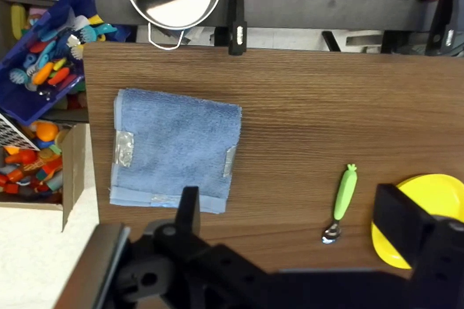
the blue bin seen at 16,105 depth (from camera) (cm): 78
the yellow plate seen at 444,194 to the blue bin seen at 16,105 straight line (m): 0.92
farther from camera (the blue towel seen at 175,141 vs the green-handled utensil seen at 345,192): green-handled utensil
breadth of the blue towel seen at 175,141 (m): 0.16
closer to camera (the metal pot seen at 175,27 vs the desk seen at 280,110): metal pot
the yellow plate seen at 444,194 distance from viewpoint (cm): 53
